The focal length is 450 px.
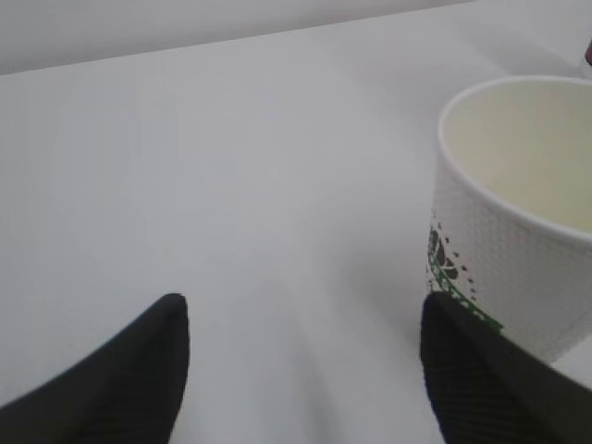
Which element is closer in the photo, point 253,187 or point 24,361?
point 24,361

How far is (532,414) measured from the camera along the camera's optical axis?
0.07m

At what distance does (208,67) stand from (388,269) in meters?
0.26

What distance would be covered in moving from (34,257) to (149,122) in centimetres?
13.7

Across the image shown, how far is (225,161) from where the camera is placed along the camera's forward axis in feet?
1.04

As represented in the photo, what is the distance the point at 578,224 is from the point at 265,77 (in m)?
0.28

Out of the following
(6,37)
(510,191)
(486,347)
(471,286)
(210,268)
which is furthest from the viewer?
(6,37)

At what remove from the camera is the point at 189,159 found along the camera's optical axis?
31.7 centimetres

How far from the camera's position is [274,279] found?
9.57 inches

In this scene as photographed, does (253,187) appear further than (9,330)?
Yes

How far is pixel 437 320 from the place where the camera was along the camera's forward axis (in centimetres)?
10.4

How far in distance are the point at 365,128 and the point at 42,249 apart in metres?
0.23

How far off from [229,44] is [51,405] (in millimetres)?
424

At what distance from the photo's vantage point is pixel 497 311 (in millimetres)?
159

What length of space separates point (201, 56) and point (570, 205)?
342mm

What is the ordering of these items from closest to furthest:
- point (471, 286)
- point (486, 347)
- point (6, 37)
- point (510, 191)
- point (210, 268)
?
1. point (486, 347)
2. point (471, 286)
3. point (510, 191)
4. point (210, 268)
5. point (6, 37)

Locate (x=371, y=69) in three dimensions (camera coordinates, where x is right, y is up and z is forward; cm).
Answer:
(6.8, 12.4, 41.1)

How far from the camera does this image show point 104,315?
0.743 feet

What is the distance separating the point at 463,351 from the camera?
91mm

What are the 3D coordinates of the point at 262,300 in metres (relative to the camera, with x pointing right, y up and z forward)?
(-0.017, -0.048, 0.234)

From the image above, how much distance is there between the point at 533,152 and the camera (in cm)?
18.3

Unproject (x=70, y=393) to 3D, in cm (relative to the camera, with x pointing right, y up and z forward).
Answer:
(-3.5, -2.9, 7.2)

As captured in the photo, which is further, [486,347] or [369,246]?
[369,246]
